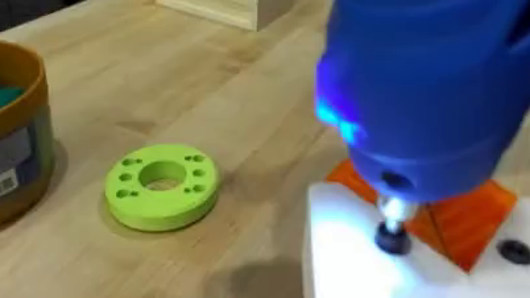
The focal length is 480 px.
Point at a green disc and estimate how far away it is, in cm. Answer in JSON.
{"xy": [162, 178], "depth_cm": 40.5}
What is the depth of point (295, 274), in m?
0.339
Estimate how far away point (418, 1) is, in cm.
9.8
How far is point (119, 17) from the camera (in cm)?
68.8
